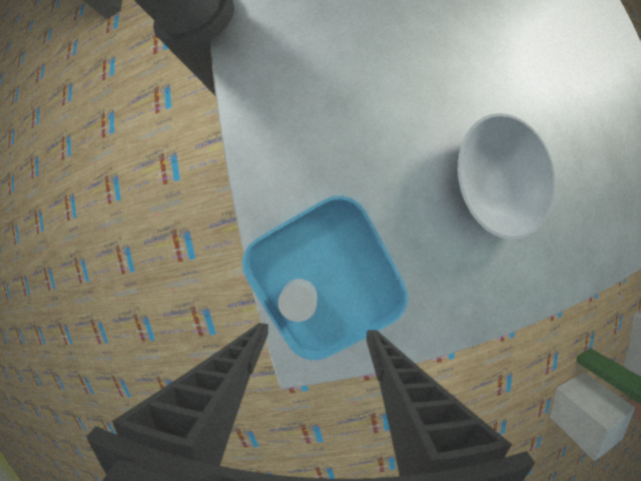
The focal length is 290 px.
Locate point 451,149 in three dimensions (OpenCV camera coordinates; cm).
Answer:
(12.2, -8.4, 24.5)

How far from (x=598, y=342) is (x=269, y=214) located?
1751 mm

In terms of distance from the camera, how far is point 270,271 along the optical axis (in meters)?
0.255

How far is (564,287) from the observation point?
0.255m

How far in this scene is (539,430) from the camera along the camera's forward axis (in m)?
1.021

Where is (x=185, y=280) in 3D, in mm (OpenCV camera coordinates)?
(-482, 142, 967)

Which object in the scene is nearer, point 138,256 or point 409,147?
point 409,147

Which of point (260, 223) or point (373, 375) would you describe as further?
point (373, 375)

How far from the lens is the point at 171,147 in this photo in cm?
92.4

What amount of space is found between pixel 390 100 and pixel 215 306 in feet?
3.029

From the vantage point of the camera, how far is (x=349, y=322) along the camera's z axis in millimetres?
258

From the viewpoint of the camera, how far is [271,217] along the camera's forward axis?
0.254m

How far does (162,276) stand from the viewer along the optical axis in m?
0.967

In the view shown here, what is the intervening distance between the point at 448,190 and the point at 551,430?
1785mm

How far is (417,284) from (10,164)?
2.002m

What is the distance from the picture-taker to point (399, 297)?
0.255 meters

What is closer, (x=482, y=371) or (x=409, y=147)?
(x=409, y=147)
